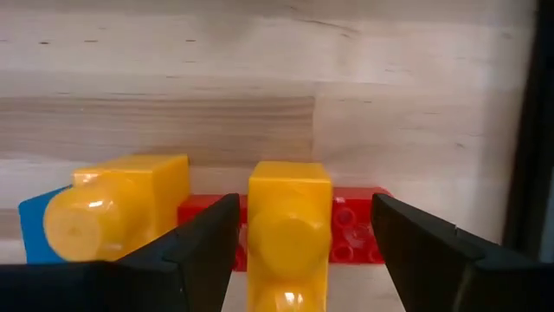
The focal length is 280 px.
Question: Tearing strips off a print of this image starting at its bottom, which of the large blue block at (41, 255) or the yellow block at (289, 185) is torn away first?
Answer: the large blue block

Question: Of two statements, 'the large blue block at (41, 255) is left of the centre' and 'the large blue block at (41, 255) is right of the centre', which is true, the first or the second?
Answer: the first

